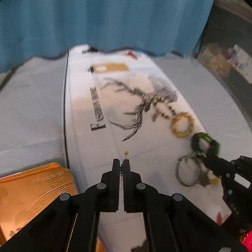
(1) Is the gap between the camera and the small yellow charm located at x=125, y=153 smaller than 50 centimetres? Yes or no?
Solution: yes
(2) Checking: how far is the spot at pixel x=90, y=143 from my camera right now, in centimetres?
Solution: ~20 centimetres
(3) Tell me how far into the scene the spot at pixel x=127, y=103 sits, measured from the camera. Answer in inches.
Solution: ~10 inches
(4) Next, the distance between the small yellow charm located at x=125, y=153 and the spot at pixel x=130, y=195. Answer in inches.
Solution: ~5 inches
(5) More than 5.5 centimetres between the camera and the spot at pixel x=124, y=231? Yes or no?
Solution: yes
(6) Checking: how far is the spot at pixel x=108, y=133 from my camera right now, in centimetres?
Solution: ~21 centimetres
